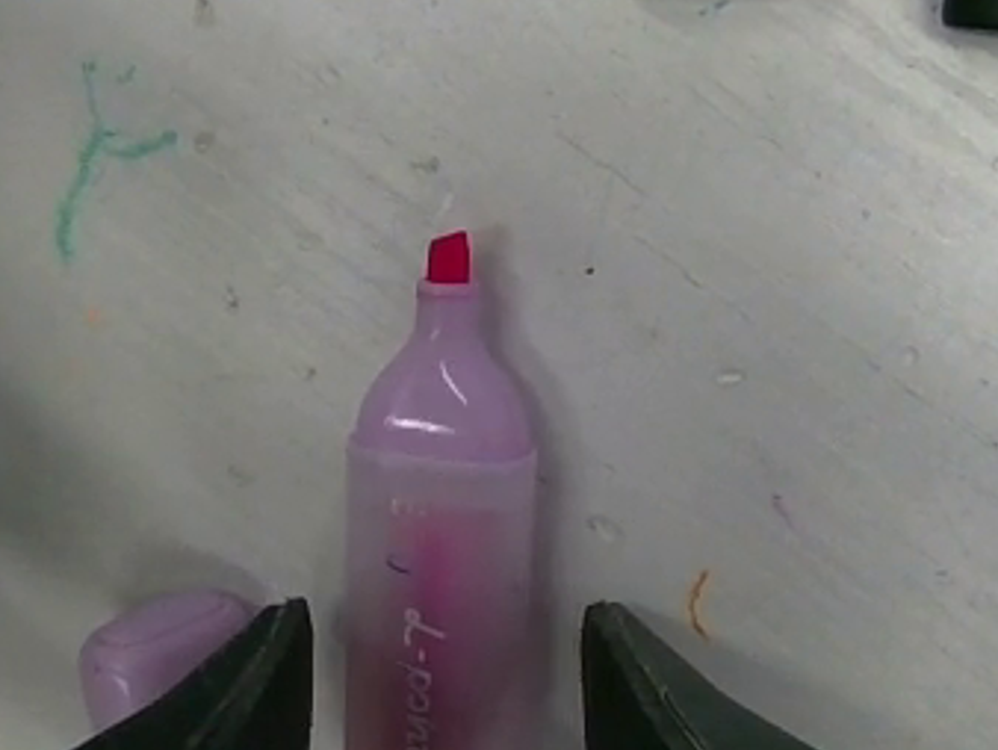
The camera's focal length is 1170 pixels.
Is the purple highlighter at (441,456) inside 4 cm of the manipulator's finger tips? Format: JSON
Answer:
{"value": true}
